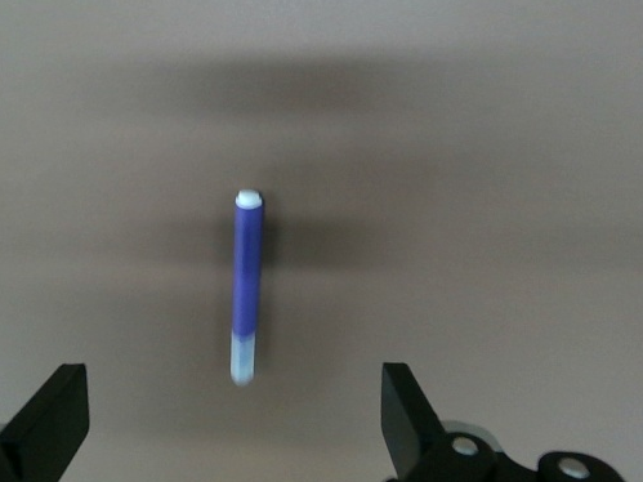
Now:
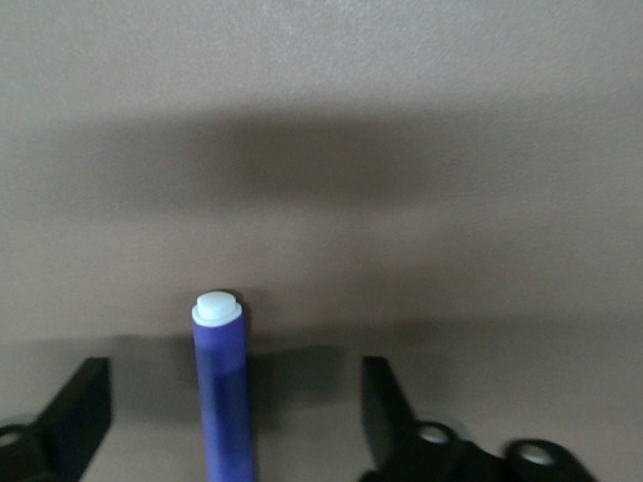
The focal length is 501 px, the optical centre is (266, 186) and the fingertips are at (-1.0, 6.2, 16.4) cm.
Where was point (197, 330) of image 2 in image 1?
[238, 211]
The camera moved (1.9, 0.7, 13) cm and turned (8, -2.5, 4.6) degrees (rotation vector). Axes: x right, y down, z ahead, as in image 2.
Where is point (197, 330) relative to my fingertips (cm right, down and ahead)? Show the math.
In image 1: (238, 211)
Lens distortion: small
Without the rotation = (238, 211) rotated by (-8, 2.5, -4.6) degrees = (265, 283)
Parallax in x = 265 - 197 = 68 px
Pixels from centre = 265 - 266 = -1 px
Depth = (focal length * move right - pixels from centre * move ahead) / parallax = (501 * 1.9 - (-1) * 13) / 68 = (951.9 - (-13)) / 68 = 964.9 / 68 = 14.2 cm
Right of the camera = (x - centre x) * depth / focal length = (197 - 266) * 14.2 / 501 = -2.0 cm
Down from the camera = (y - centre y) * depth / focal length = (330 - 186) * 14.2 / 501 = 4.1 cm
From the fingertips = (right, down, depth) - fingertips = (-2.0, 4.1, 14.2) - (-1.0, 6.2, 16.4) = (-1.0, -2.1, -2.2) cm
Would the fingertips close on that exact spot? no
